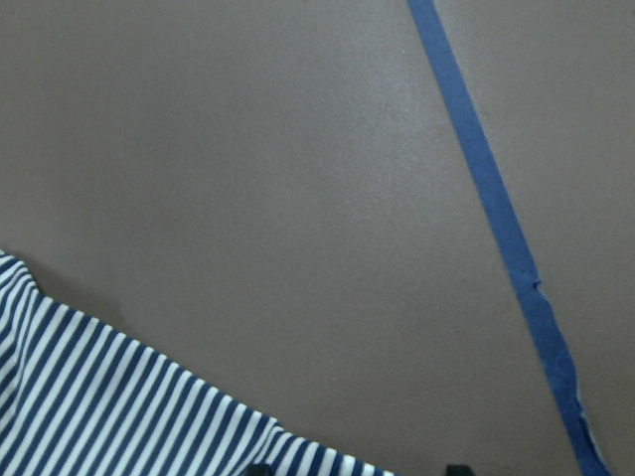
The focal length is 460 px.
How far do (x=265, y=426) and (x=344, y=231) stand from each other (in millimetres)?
78

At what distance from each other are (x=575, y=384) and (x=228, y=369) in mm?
123

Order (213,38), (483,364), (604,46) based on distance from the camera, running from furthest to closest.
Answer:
(213,38) → (604,46) → (483,364)

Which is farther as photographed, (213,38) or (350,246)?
(213,38)

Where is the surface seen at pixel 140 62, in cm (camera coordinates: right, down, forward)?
(-8.3, -8.3, 21.7)

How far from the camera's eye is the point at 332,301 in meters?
0.175

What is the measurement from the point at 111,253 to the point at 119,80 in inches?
3.29

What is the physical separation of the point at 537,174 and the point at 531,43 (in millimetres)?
57

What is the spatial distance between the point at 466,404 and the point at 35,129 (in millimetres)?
223

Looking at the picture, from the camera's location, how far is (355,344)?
0.170m

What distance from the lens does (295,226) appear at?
18.5cm

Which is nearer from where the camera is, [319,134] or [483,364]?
[483,364]

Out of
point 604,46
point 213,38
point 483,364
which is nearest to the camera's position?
point 483,364

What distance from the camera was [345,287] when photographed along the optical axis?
0.176 meters

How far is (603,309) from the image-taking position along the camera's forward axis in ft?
0.522

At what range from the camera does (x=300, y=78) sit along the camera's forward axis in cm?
20.1

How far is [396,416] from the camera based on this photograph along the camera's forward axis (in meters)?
0.162

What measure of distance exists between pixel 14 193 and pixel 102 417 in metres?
0.112

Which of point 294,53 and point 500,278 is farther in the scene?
point 294,53

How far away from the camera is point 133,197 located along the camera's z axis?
200 mm

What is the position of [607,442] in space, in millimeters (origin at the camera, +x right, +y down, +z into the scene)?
(95, 67, 149)

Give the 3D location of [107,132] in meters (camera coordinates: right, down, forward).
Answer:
(-0.096, -0.048, 0.210)

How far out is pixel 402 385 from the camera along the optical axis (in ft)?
0.538
